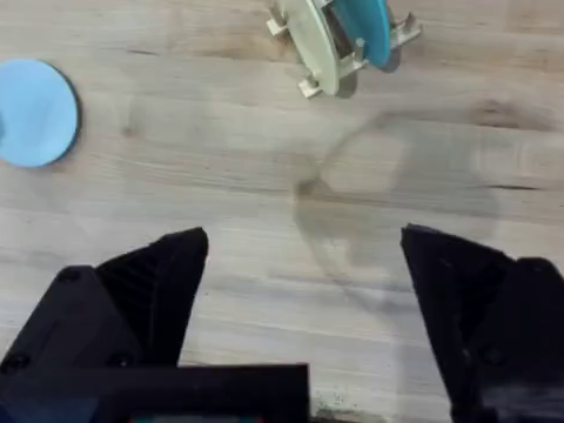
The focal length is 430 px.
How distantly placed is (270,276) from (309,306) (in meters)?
0.053

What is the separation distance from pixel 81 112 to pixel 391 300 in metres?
0.390

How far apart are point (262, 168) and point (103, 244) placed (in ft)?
0.657

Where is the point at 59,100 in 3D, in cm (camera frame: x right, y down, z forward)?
(-23.8, -11.9, 46.9)

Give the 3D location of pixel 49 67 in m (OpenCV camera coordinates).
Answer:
(-0.245, -0.153, 0.464)

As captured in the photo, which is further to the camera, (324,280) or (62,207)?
(62,207)

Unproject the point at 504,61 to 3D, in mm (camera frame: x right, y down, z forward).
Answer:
(217, -146, 407)

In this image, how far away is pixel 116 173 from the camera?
1.568 feet

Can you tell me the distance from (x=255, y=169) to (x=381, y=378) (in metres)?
0.265

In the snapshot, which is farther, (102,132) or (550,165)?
(102,132)

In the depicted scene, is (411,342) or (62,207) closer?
(411,342)

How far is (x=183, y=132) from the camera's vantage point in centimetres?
46.1

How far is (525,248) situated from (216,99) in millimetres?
353

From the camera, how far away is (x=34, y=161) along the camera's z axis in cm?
48.2

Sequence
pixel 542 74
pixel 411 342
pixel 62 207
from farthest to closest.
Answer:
pixel 62 207 → pixel 411 342 → pixel 542 74

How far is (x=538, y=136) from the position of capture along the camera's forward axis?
412mm

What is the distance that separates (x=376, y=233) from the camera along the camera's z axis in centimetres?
44.7

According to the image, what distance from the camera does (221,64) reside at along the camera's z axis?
1.464 ft

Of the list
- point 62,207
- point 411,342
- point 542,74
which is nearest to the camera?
point 542,74

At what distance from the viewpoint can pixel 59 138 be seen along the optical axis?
0.474 metres

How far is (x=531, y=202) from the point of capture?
1.380ft

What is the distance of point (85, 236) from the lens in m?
0.493

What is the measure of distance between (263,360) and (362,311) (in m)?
0.124
